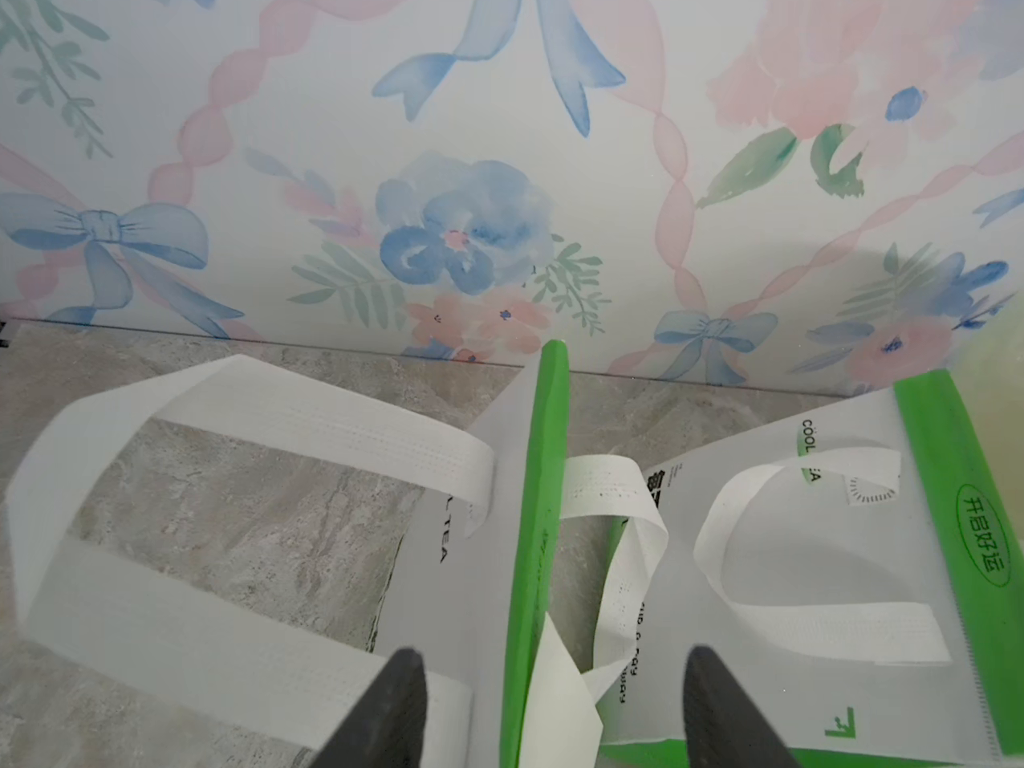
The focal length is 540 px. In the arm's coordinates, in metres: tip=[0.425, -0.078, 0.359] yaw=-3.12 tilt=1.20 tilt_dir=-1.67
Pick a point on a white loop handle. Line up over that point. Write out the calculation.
White loop handle: at (891, 632)
Spot straight below the gripper: (466, 750)
Error right in the picture ~ 0.208 m
Error up in the picture ~ 0.055 m
Picture right, in the arm's axes = (cos(yaw), sin(yaw)) = (cos(-3.12), sin(-3.12)) = (-1.000, -0.022)
Picture up, in the arm's axes = (-sin(yaw), cos(yaw)) = (0.022, -1.000)
Move = error right * picture right + error up * picture up = 0.208 * (-1.000, -0.022) + 0.055 * (0.022, -1.000) = (-0.207, -0.060) m
Goal = tip + move = (0.425, -0.078) + (-0.207, -0.060) = (0.218, -0.138) m
Length of the move = sqrt((-0.207)**2 + (-0.060)**2) = 0.216 m
Lined up before moving (within 0.02 m)? 0.216 >= 0.02, so no
